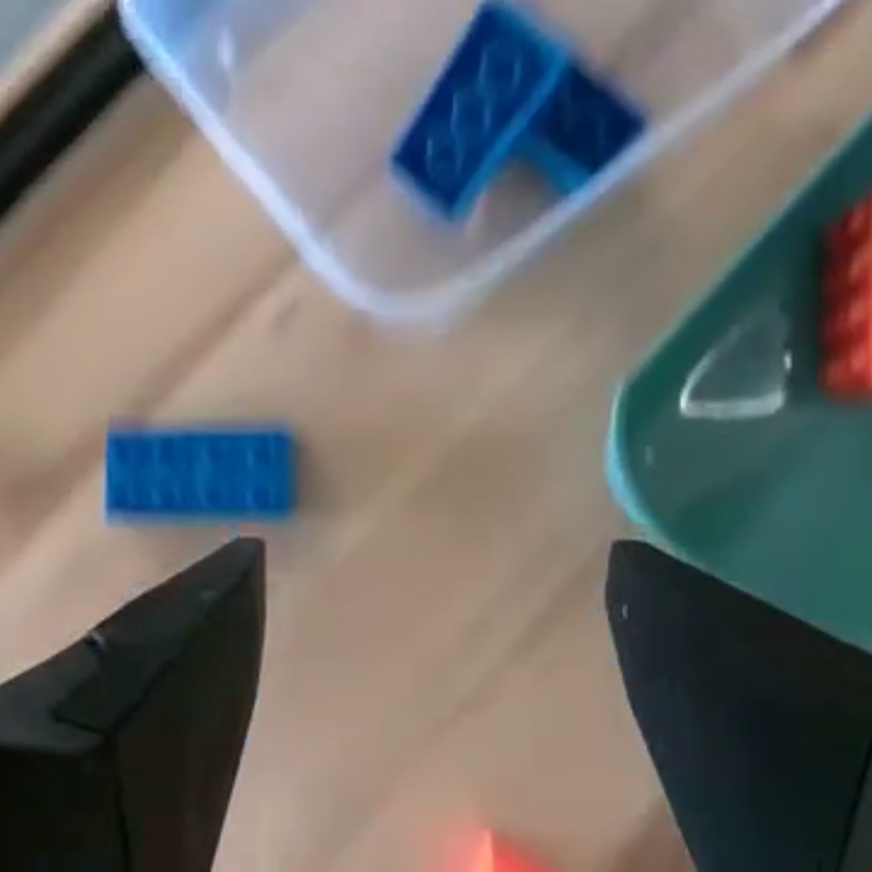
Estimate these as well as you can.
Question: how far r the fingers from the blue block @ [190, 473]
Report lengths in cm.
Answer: I estimate 17.9cm.

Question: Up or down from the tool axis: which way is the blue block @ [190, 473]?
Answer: It's down in the gripper's frame.

